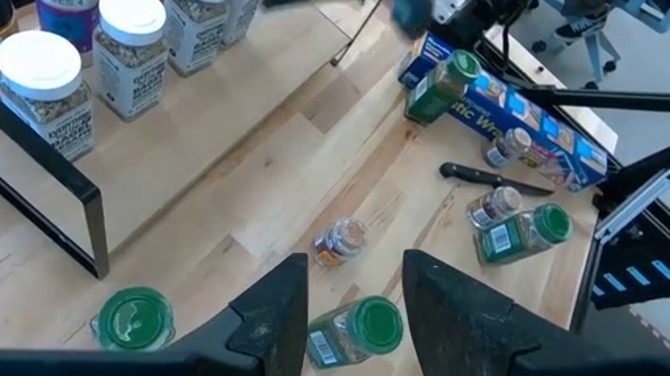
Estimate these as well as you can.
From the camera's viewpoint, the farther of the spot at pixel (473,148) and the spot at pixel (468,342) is the spot at pixel (473,148).
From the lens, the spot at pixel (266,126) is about forty-nine centimetres away.
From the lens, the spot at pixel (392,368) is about forty-three centimetres away.
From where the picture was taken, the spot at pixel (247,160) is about forty-six centimetres away.
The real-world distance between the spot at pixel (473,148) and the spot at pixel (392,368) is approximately thirty-five centimetres.
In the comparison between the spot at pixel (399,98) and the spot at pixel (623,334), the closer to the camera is the spot at pixel (399,98).
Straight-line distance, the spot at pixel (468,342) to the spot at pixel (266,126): forty-five centimetres.
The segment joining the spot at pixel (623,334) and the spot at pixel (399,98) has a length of one hundred sixty-nine centimetres.
